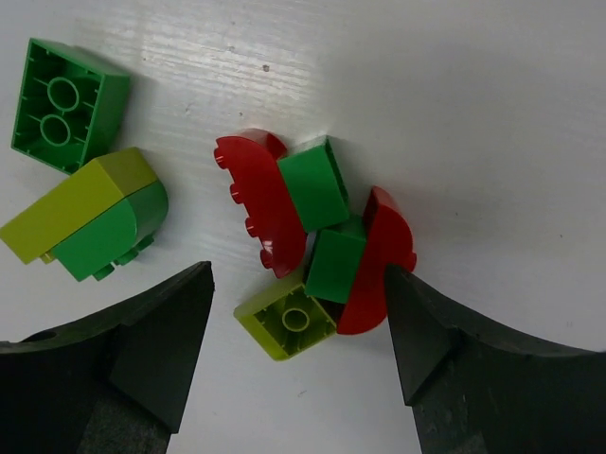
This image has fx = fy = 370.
Horizontally, is the gripper to the left or right of the green brick at pixel (x=339, y=245) in the frame?
left
Assuming the camera doesn't move, which way should the green lego at pixel (x=74, y=94) be pushed sideways so it sits in the horizontal centre of the image?
right
Quick check: if the gripper pushes 0.1 m straight ahead, do the fingertips stop short of the green lego at pixel (x=74, y=94)? (Y/N)
N
The green lego at pixel (x=74, y=94) won't move. To reach it, does the green brick at pixel (x=339, y=245) go up or down in the image?
up
